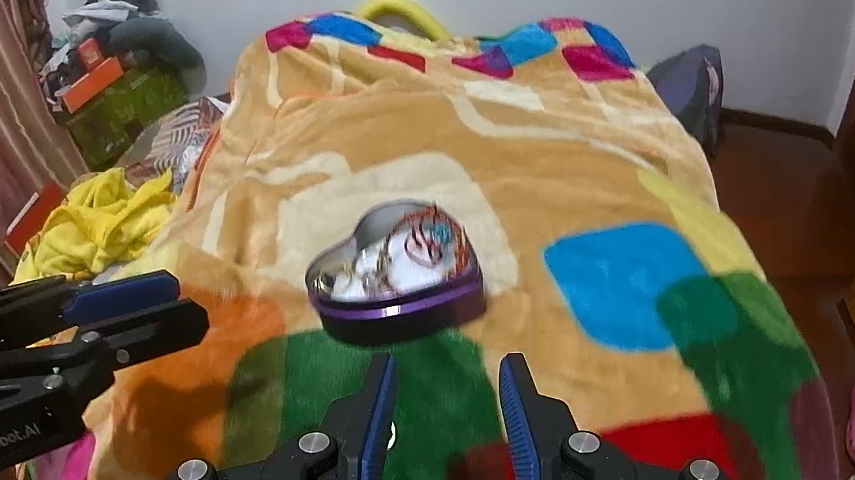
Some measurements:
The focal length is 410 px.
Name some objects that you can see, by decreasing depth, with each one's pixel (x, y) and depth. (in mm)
- green box: [106, 126], 1162 mm
- dark gray bag: [690, 82], 1079 mm
- heart-shaped tin box: [406, 269], 238 mm

